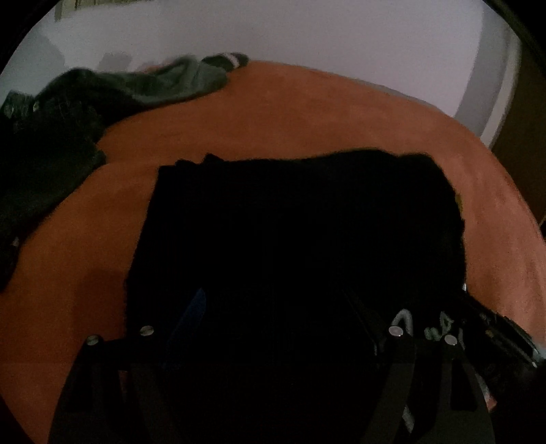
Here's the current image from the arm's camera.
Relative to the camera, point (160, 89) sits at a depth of 0.36m.
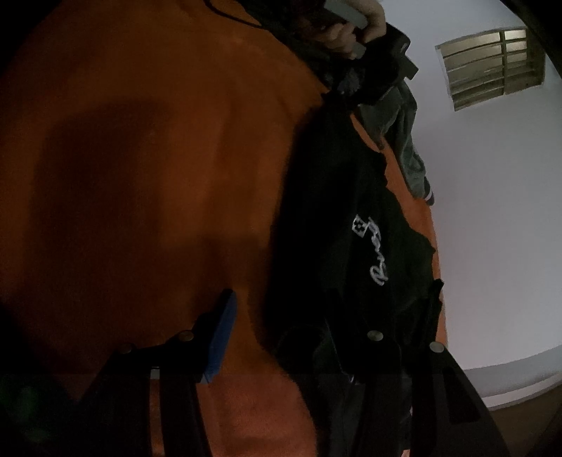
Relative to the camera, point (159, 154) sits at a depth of 0.12m.
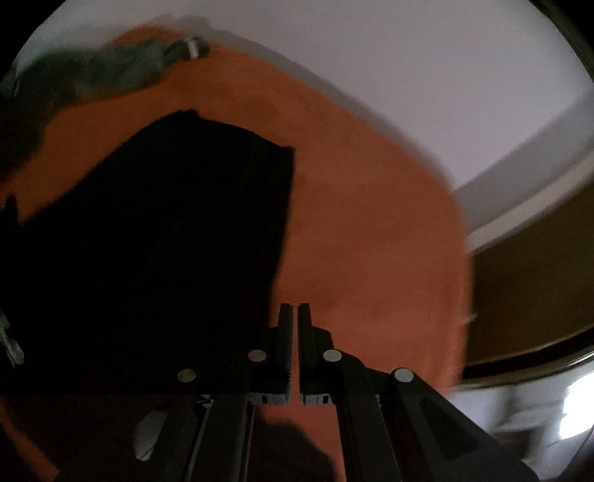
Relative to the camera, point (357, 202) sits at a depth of 0.44m.
